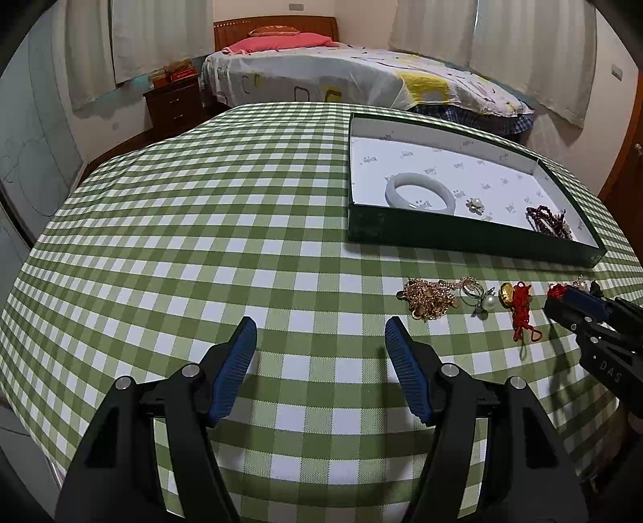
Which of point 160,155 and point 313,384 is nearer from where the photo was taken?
point 313,384

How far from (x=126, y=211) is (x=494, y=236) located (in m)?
0.371

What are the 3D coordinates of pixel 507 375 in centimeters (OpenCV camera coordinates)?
(12.2, 7.6, 11.6)

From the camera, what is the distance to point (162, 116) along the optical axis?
142.6 centimetres

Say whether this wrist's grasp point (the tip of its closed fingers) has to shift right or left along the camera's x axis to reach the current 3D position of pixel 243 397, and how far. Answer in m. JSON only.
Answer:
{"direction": "left", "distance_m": 0.042}

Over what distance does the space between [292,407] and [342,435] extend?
0.099 ft

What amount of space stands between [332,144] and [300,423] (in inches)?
11.97

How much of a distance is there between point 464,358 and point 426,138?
0.976ft

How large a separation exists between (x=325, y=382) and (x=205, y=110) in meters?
2.390

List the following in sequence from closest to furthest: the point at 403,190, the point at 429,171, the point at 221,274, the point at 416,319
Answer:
the point at 416,319 → the point at 221,274 → the point at 403,190 → the point at 429,171

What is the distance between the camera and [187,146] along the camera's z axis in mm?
312

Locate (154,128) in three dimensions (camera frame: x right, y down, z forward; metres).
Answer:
(-1.362, -1.064, 1.466)

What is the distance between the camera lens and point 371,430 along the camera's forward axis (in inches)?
4.12

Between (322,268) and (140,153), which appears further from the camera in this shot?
(140,153)

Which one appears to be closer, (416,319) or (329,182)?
(416,319)

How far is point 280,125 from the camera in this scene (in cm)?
34.7

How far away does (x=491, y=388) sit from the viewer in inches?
2.62

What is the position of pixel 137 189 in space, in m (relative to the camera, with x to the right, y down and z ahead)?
(-0.239, -0.090, 0.245)

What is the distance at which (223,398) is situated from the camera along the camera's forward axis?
69 mm

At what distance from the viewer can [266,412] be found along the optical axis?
0.362 ft

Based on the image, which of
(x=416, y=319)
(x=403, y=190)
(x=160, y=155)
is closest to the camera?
(x=416, y=319)

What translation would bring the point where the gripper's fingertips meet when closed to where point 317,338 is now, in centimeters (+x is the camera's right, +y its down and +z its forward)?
(-0.3, 1.1, 0.8)

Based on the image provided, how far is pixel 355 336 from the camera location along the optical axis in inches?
5.53

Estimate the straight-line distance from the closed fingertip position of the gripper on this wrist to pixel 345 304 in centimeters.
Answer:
2.8

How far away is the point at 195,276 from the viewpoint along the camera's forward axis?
6.49 inches

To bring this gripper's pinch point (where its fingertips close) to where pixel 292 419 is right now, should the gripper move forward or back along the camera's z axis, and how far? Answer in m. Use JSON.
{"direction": "back", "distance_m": 0.022}

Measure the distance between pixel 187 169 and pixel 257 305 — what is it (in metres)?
0.223
